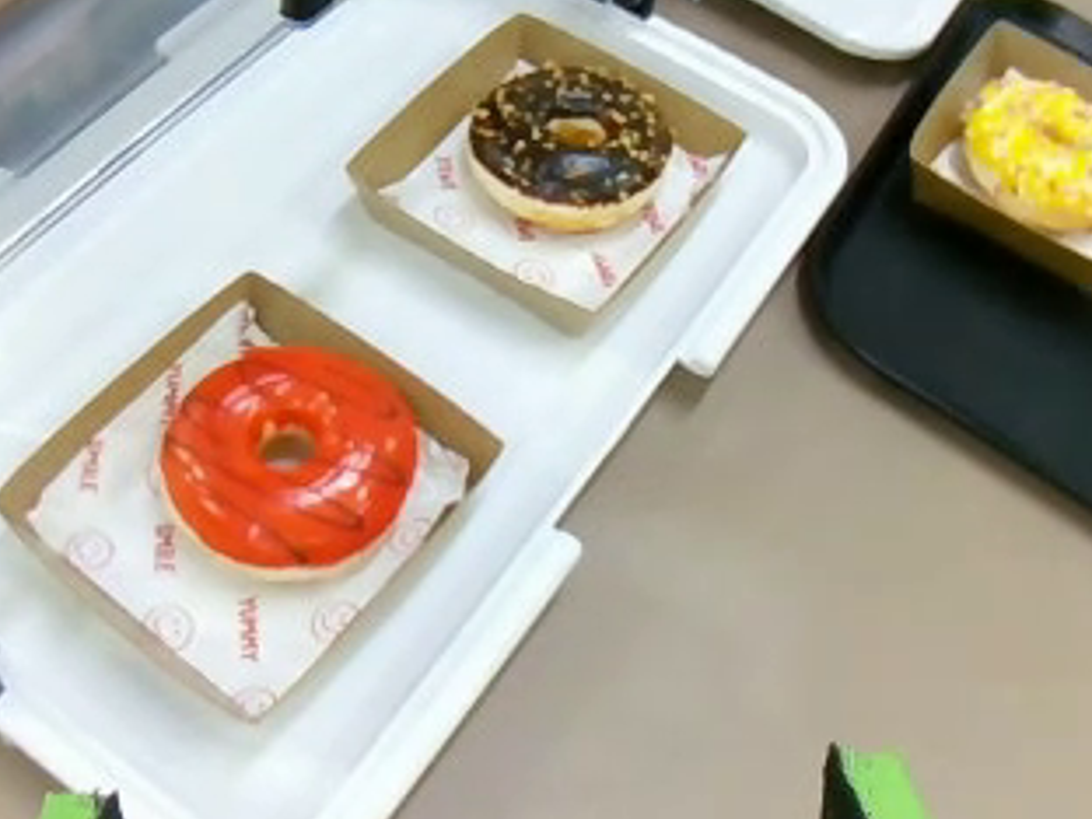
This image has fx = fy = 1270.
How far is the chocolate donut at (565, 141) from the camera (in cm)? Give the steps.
True size: about 9.3 cm
Edge pixels: (470, 147), (670, 147)
Apparent size = 670 - 470 = 200 px
Depth = focal length * true size / apparent size = 1270 * 9.3 / 200 = 59.1 cm
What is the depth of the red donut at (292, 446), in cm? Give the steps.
True size: about 8.8 cm
Edge pixels: (179, 411), (396, 508)
Apparent size = sqrt((396 - 179)^2 + (508 - 411)^2) = 238 px
Depth = focal length * true size / apparent size = 1270 * 8.8 / 238 = 47.0 cm
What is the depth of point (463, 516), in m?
0.48
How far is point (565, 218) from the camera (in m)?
0.54
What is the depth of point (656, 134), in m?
0.57
